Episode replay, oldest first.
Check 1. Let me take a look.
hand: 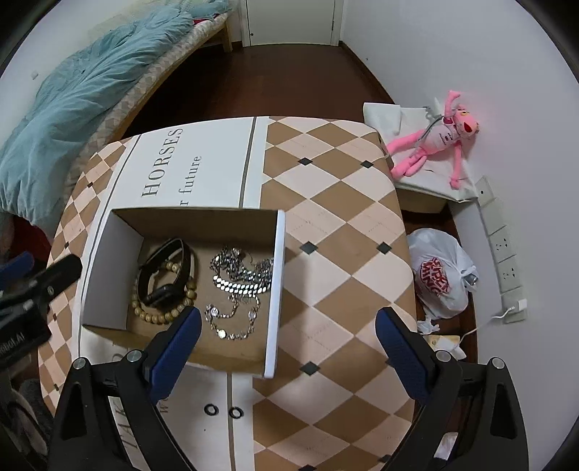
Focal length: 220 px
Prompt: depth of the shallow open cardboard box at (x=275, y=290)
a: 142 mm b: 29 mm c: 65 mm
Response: a

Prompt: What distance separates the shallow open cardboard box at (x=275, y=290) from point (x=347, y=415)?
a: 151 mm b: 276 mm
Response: a

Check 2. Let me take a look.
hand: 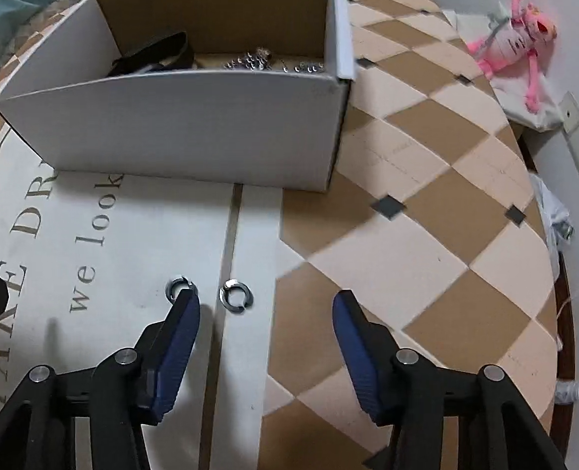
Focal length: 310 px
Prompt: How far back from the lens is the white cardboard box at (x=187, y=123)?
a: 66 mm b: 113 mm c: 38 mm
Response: b

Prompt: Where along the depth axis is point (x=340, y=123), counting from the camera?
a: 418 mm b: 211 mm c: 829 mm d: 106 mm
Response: d

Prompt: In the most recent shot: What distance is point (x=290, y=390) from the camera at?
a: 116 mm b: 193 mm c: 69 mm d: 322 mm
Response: a

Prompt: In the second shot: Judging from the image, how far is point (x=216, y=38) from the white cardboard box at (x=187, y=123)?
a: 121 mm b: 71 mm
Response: a

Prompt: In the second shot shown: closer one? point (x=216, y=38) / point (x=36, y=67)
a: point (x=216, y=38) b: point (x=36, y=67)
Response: b

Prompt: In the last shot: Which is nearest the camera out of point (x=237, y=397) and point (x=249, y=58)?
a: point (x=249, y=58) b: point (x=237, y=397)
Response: b

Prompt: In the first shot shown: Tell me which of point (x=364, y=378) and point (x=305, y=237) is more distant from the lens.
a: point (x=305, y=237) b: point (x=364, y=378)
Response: a

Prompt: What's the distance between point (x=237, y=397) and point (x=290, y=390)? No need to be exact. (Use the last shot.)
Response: 22 mm

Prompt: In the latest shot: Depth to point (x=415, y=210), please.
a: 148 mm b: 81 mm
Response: a

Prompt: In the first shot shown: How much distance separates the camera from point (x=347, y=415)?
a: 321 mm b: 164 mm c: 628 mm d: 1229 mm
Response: b

